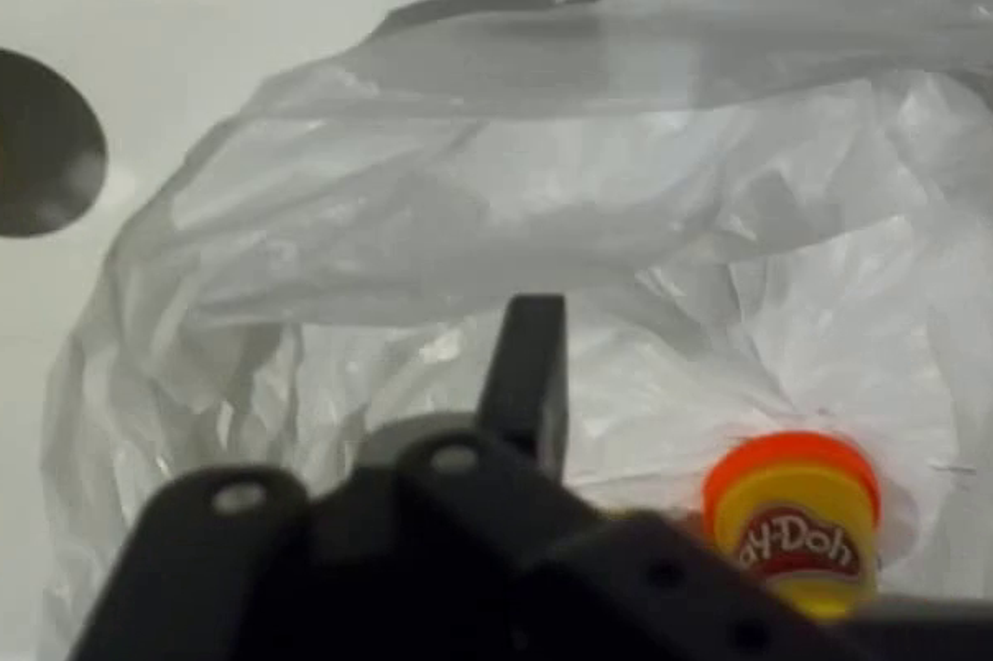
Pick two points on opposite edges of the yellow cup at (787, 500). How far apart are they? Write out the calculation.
Real size ≈ 5.2 cm
Edges: (724, 455), (879, 566)
Size in the image = sqrt((879 - 724)^2 + (566 - 455)^2) = 191 px
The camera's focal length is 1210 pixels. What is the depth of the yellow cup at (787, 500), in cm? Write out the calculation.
Depth = focal length * real size / size in the image = 1210 * 5.2 / 191 = 32.9 cm
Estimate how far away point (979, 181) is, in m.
0.301
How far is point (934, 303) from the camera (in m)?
0.324
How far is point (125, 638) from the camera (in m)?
0.090
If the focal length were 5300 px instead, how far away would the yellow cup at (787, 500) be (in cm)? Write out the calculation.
Depth = focal length * real size / size in the image = 5300 * 5.2 / 191 = 144.3 cm
